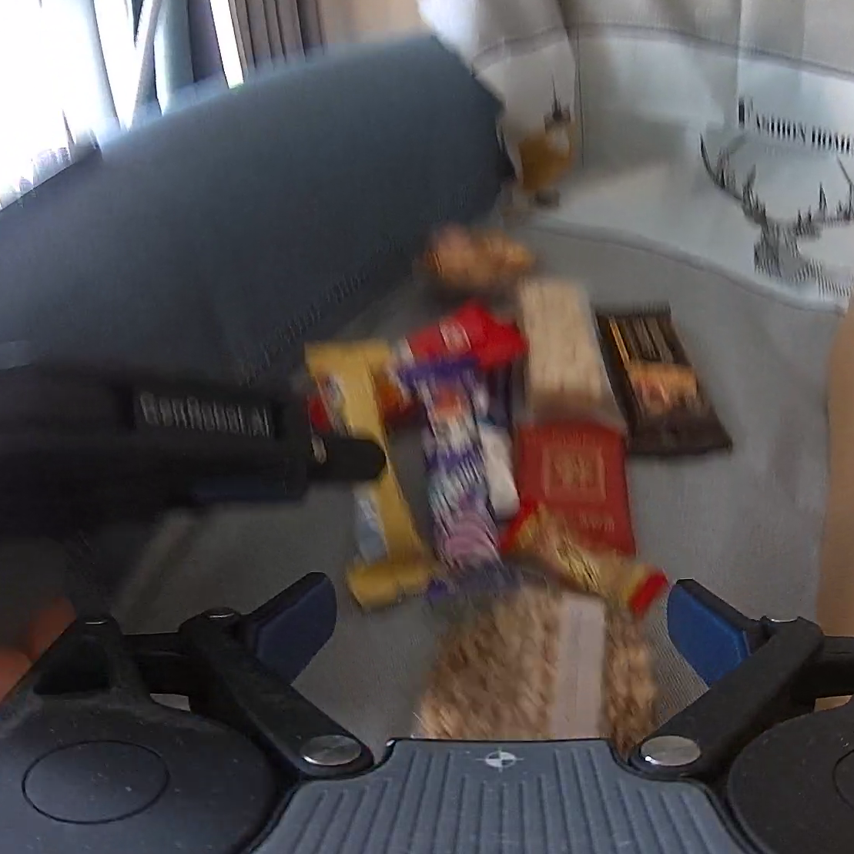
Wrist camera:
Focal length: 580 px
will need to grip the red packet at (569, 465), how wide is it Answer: 4.9 cm
